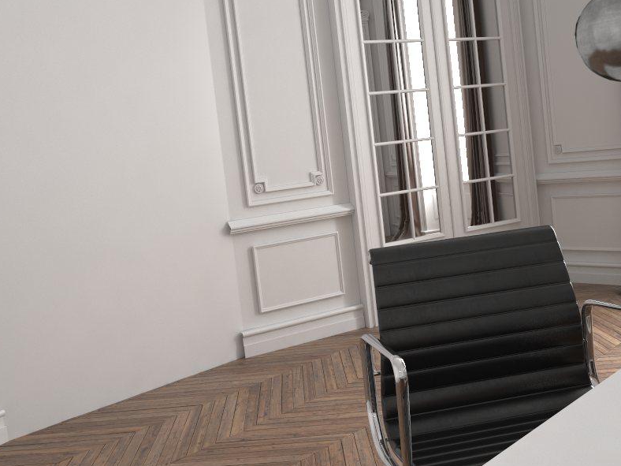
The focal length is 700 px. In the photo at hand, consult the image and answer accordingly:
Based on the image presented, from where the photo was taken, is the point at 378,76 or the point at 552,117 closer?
the point at 378,76

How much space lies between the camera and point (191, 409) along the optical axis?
344cm

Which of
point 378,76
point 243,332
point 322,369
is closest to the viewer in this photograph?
point 322,369

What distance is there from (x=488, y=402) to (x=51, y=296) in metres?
2.44

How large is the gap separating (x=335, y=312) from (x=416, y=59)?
1.77 m

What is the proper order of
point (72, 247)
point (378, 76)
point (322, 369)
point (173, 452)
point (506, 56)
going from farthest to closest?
point (506, 56) > point (378, 76) > point (322, 369) > point (72, 247) > point (173, 452)

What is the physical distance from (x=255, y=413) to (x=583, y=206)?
9.78ft

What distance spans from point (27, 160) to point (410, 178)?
2407mm

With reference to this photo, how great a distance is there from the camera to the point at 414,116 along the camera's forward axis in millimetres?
4640

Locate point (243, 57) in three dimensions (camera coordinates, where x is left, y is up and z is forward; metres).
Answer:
(0.40, 1.05, 4.12)

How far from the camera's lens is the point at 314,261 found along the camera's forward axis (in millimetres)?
4402

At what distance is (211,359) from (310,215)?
1039 mm

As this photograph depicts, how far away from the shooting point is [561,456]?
0.90 m

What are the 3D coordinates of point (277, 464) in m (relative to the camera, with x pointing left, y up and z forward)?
(0.12, -0.88, 2.72)

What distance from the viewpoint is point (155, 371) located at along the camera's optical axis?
12.6 ft

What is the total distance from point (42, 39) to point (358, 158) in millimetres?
1986

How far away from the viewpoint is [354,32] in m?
4.40

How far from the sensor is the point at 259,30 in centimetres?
416

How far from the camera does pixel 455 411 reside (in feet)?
5.40

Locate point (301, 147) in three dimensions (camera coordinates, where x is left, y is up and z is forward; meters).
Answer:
(0.06, 0.54, 4.33)

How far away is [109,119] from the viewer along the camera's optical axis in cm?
362

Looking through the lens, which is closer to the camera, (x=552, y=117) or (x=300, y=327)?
(x=300, y=327)

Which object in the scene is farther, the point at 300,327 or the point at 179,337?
the point at 300,327
